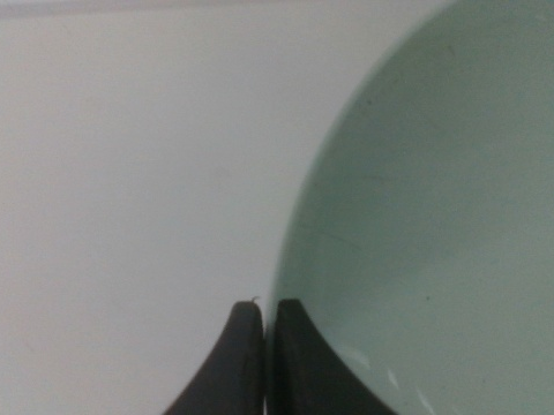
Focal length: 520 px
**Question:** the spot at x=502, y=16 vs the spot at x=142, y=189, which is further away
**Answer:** the spot at x=142, y=189

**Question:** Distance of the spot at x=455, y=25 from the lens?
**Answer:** 6 inches

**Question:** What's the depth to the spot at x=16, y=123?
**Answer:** 12 inches

